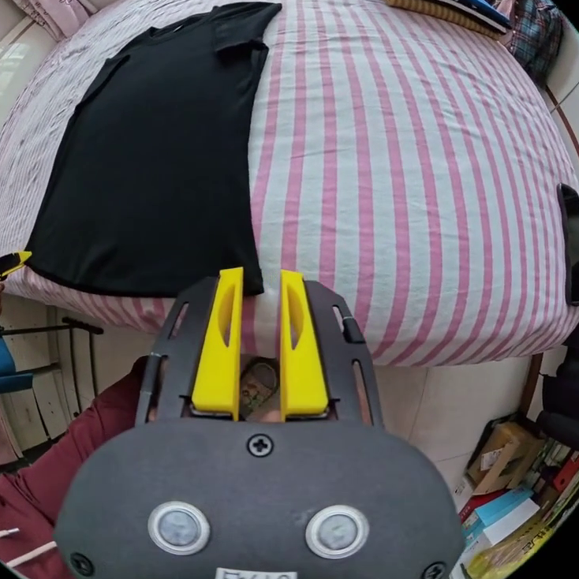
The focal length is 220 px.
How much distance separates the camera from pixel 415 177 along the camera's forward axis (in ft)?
0.64

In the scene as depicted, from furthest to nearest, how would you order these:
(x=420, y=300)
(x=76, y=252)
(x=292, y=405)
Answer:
(x=76, y=252), (x=420, y=300), (x=292, y=405)

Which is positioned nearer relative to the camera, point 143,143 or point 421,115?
point 421,115

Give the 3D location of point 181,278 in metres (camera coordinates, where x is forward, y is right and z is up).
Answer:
(0.207, -0.109, 0.010)

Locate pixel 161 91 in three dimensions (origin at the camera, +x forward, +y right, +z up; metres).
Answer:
(0.228, -0.199, 0.322)

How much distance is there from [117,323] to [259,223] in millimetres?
278

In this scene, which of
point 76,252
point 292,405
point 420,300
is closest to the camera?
point 292,405

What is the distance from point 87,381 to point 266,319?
1372 mm

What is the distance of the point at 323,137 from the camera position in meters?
0.21

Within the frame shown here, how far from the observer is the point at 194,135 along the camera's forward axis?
221 millimetres

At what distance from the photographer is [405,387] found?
79.1cm

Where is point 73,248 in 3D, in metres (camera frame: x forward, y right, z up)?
(0.229, -0.324, 0.058)

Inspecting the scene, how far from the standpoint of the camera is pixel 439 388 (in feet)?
2.55

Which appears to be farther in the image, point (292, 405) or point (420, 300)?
point (420, 300)

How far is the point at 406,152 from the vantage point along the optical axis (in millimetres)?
198

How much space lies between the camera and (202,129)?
0.725ft

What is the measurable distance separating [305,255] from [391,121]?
0.644ft

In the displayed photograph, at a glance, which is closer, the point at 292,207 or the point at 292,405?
the point at 292,405

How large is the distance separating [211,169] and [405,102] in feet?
0.85

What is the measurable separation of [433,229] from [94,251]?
1.332 ft

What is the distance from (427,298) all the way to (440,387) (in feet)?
2.88

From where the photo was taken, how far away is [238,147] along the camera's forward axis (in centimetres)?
21.5

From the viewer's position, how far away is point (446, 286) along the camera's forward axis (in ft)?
0.62
